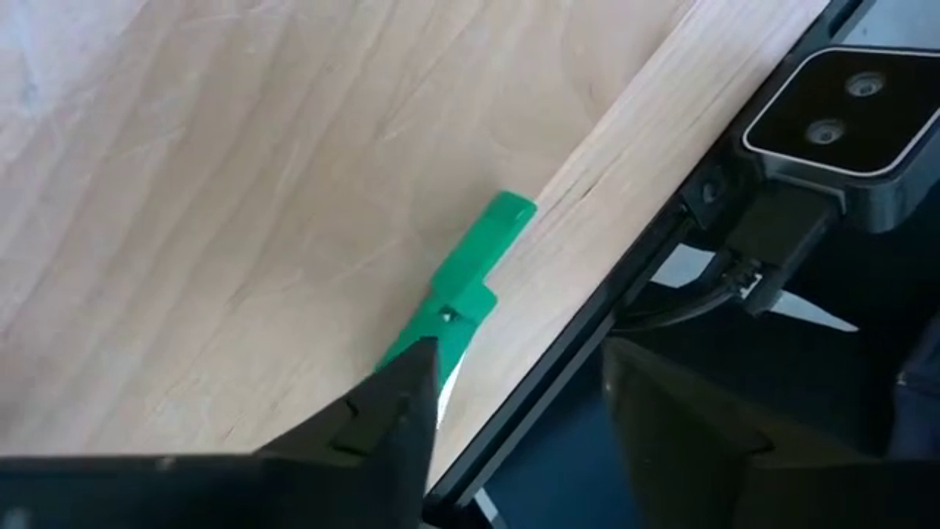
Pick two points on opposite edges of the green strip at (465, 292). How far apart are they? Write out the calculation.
Real size ≈ 1.9 cm
Endpoints: (434, 273), (493, 309)
Size in pixels = sqrt((493 - 434)^2 + (309 - 273)^2) = 69 px
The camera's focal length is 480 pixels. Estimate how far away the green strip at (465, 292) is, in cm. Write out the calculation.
Distance from the camera = focal length * real size / size in pixels = 480 * 1.9 / 69 = 13.2 cm
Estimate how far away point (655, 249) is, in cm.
17.1
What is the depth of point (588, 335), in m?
0.172
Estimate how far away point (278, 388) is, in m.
0.123
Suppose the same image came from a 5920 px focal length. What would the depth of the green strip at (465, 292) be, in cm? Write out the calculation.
Distance from the camera = focal length * real size / size in pixels = 5920 * 1.9 / 69 = 163.0 cm
